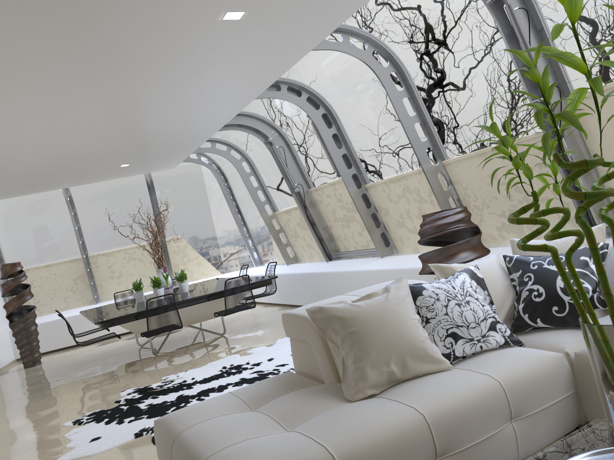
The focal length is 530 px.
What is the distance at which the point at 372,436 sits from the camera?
217cm

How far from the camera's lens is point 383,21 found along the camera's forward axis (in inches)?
204

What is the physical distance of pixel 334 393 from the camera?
2.74 metres

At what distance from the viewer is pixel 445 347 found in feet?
9.25

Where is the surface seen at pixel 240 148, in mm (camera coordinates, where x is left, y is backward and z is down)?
(1199, -9620, -1470)

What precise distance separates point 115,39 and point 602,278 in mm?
3442

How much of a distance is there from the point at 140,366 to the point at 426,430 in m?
5.63

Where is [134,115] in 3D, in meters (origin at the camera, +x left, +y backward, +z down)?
(1.84, -5.68, -1.22)

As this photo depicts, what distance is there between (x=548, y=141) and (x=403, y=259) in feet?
17.7

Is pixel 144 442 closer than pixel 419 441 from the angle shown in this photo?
No

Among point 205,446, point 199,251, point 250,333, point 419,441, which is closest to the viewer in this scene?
point 419,441

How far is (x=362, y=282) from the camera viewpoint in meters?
7.23

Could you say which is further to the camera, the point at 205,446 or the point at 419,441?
the point at 205,446

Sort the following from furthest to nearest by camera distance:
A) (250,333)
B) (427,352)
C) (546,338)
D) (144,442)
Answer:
(250,333) → (144,442) → (546,338) → (427,352)

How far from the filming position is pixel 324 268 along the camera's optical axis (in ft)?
27.3

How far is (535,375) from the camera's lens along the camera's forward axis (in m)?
2.56

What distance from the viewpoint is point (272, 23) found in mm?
3985

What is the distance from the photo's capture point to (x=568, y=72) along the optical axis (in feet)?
13.9

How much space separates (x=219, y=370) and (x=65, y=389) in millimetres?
2287

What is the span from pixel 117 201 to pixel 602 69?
9.02 meters

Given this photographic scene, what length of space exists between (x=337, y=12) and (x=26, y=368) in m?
8.16

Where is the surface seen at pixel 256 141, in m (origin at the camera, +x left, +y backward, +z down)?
(0.85, -9.02, -1.51)

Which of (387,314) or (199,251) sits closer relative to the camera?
(387,314)
